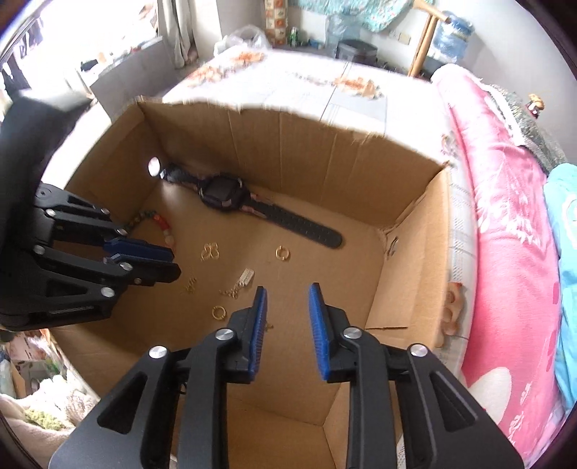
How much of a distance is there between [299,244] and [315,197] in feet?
0.17

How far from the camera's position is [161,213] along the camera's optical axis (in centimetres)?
23.8

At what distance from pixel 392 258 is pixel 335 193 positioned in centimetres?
8.2

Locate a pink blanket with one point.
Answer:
(505,223)

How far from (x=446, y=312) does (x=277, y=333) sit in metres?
0.17

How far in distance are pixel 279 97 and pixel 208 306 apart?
336mm

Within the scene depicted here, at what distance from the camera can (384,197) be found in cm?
18.0

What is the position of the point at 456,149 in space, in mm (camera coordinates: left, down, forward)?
(-283, -149, 267)

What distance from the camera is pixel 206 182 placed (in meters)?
0.24

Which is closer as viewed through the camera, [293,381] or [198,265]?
[293,381]

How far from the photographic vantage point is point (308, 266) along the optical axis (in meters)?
0.21

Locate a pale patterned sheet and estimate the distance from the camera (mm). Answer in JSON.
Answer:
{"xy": [306, 87], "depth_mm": 340}

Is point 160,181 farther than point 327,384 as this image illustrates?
Yes

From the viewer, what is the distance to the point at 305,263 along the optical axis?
8.45 inches

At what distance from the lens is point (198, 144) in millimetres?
209

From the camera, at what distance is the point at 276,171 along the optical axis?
0.688 feet

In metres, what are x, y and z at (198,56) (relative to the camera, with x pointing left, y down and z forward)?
(0.733, -1.517, 1.273)

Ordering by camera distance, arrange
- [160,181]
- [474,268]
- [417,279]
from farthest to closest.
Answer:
[160,181] > [474,268] > [417,279]

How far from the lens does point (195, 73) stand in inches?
14.98

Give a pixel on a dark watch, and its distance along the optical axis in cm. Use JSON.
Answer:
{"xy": [221, 192], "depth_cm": 22.8}
